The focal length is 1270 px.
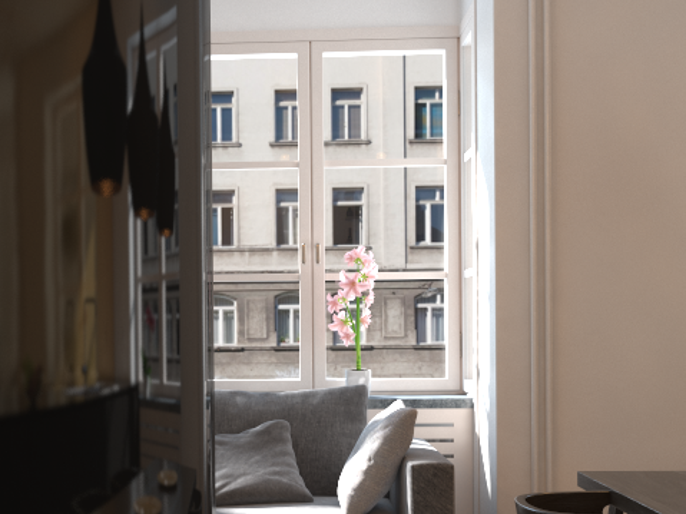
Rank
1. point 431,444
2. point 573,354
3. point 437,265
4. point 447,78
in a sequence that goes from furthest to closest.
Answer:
1. point 437,265
2. point 447,78
3. point 431,444
4. point 573,354

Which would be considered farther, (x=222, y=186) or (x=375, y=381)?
(x=222, y=186)

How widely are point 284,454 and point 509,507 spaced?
2.99 ft

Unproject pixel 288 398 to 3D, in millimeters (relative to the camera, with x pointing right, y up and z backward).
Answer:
(-230, -603, -5367)

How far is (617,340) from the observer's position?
5.07 m

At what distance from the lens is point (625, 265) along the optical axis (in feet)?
16.7

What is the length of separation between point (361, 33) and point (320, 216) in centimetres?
88

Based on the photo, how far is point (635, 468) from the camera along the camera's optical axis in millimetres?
5049

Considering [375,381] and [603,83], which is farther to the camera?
[375,381]

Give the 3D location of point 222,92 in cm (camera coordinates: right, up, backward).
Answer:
(-583, 793, -6156)

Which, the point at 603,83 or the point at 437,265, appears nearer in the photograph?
the point at 603,83

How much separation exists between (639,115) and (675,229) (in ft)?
1.53

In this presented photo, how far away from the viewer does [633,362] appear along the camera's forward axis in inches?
200

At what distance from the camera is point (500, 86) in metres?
5.11

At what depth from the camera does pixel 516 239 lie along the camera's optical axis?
5.08m

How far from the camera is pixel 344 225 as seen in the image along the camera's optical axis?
60013mm

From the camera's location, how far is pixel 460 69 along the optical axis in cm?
604

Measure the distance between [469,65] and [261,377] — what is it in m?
45.7

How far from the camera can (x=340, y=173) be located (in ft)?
198

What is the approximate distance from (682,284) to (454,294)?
1.21 metres

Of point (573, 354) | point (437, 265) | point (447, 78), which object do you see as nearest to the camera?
point (573, 354)

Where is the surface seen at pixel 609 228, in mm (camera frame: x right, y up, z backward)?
(1031, 106, -5099)

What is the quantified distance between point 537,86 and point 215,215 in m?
56.5
